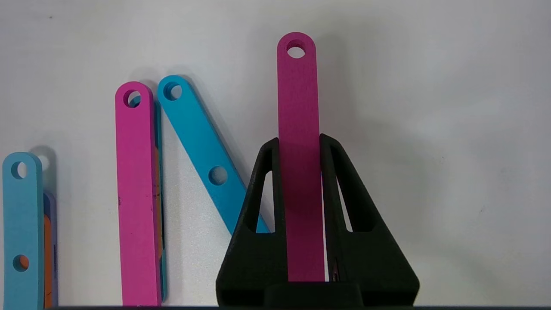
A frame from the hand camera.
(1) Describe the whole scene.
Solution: A black gripper holds a flat pink bar with a hole at its rounded end, above a pale surface. To the left lie another pink bar and two blue bars with holes, with parts of other colored pieces visible beneath some of them.
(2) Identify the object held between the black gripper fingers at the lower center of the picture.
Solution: It is a flat pink bar with a rounded end and a hole near its top.
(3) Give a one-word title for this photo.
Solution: Bars
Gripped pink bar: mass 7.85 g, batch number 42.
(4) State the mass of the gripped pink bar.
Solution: The gripped pink bar has a mass of 7.85 g.
(5) Please identify which of the spot at pixel (x=431, y=105) and the spot at pixel (x=345, y=238) is nearest the camera.
Solution: The spot at pixel (x=345, y=238).
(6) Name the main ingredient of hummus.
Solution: Chickpeas
(7) Please tell me whether the pink bar at pixel (x=298, y=129) or the spot at pixel (x=94, y=74) is farther from the camera.
Solution: The spot at pixel (x=94, y=74).
